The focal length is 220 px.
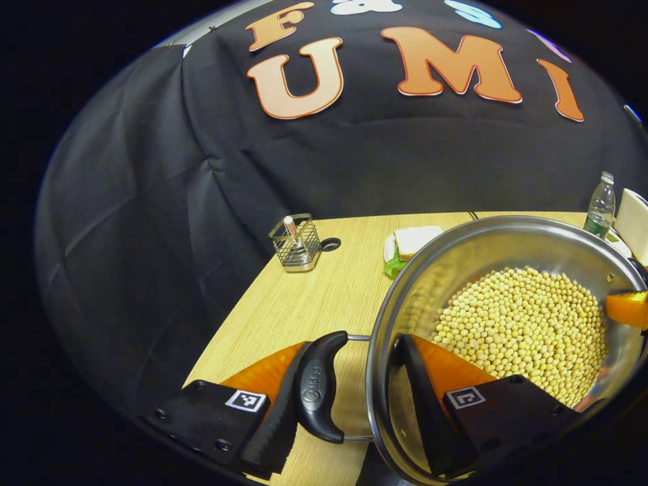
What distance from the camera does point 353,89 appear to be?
41.3 cm

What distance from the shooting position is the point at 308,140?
0.55 m

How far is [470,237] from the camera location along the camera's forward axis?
160mm

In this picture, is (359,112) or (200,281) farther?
(200,281)

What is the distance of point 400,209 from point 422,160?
0.18 metres

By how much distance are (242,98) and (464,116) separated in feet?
2.12

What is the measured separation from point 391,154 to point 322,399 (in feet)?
1.94

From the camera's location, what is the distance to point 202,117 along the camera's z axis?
53.6 centimetres

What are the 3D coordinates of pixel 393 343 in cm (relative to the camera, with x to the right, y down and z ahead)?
(4.1, 7.1, 11.3)

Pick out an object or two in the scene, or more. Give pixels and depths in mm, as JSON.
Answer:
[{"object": "side handle", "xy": [320, 391], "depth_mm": 77}]

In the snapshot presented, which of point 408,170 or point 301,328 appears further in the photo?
point 408,170

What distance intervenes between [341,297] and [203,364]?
284 millimetres

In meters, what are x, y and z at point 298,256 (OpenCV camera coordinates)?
(-0.052, 0.030, 0.424)

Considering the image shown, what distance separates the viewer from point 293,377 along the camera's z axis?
0.278ft

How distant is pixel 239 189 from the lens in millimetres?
668

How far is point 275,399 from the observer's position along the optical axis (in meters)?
0.07

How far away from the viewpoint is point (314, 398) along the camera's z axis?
7.2 cm

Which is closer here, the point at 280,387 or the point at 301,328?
the point at 280,387
